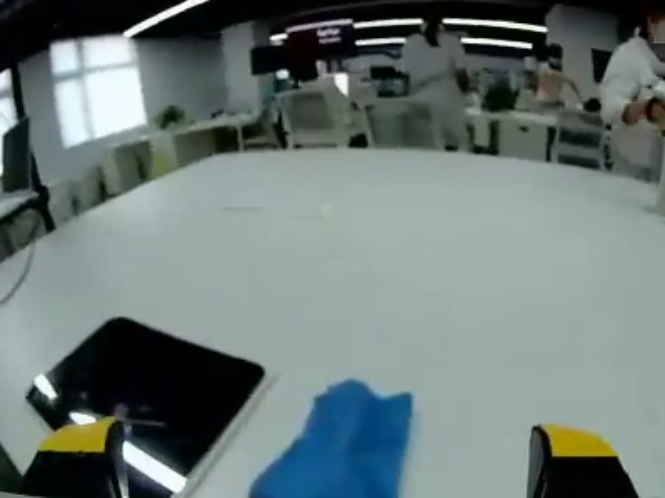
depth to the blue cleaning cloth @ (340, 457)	18.9 cm.
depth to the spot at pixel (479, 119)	261.5 cm.
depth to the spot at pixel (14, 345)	31.6 cm.
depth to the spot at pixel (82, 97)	392.0 cm.
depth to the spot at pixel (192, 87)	560.0 cm.
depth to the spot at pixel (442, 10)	455.0 cm.
